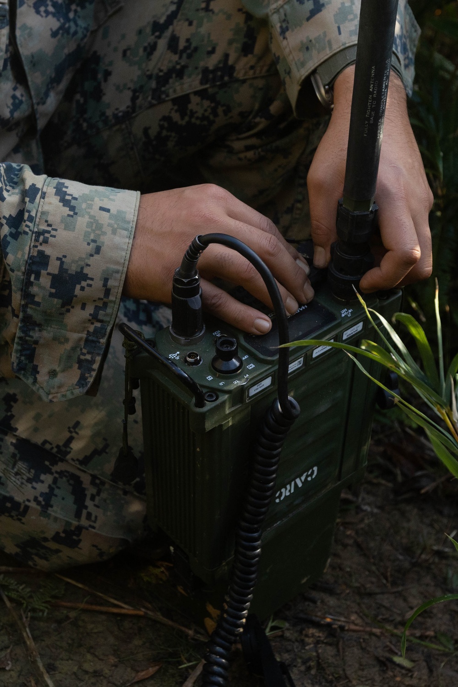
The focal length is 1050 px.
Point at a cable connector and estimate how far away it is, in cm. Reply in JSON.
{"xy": [351, 250], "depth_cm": 75.3}
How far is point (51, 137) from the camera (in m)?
0.976
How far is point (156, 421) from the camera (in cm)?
74.4
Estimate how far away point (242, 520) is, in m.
0.749
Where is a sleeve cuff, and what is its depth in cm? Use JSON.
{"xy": [72, 286], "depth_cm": 76.6}
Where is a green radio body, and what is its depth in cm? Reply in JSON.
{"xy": [227, 438], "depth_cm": 71.1}
